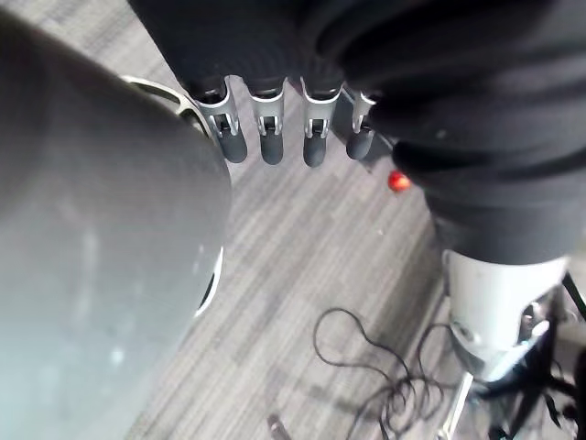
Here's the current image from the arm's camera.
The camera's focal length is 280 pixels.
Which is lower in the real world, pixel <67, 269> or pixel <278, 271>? The one that's lower is pixel <278, 271>.
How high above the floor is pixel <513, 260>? Relative to the floor, the height of pixel <513, 260> is 600 mm.
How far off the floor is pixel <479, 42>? Pixel <479, 42> is 615 mm above the floor.
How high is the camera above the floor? The camera is 647 mm above the floor.
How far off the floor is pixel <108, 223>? Pixel <108, 223> is 570 mm above the floor.
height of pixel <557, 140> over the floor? Relative to the floor, the height of pixel <557, 140> is 616 mm.
